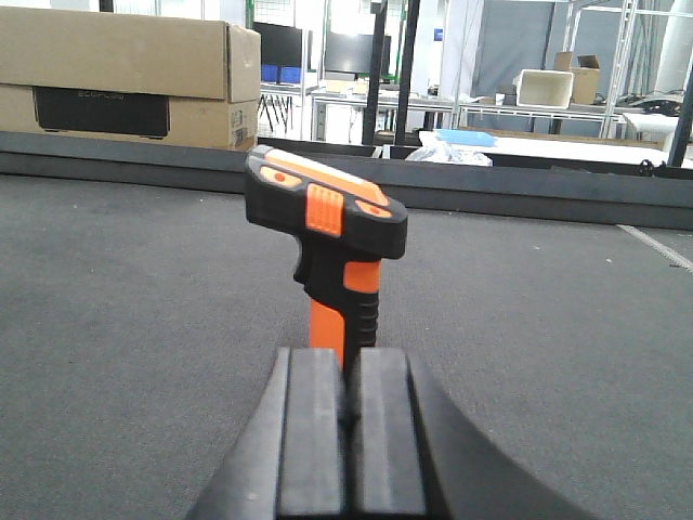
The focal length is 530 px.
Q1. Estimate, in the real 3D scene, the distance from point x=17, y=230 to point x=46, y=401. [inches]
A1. Estimated: 17.0 in.

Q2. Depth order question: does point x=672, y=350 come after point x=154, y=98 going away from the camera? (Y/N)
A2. N

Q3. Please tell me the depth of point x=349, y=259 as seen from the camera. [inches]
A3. Its depth is about 12.9 in.

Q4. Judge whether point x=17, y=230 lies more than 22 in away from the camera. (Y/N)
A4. Y

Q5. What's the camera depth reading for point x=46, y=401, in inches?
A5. Around 15.2 in.

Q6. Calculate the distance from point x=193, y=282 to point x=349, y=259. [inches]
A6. Best guess: 12.8 in.

